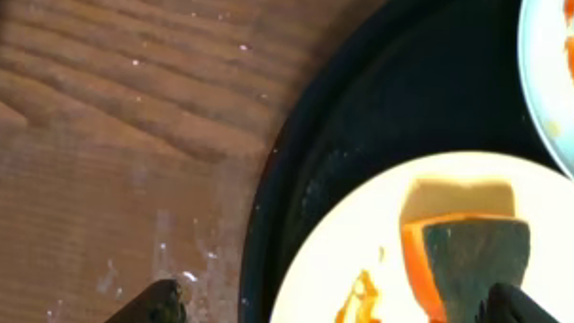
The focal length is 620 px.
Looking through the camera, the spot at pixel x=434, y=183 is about 29 cm away.
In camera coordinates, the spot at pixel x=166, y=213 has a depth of 29 cm.
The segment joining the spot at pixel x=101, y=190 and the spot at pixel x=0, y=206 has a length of 4 cm.
